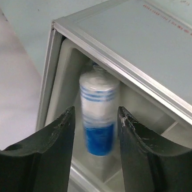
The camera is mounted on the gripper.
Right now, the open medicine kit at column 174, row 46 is 7.5 centimeters from the gripper tips.
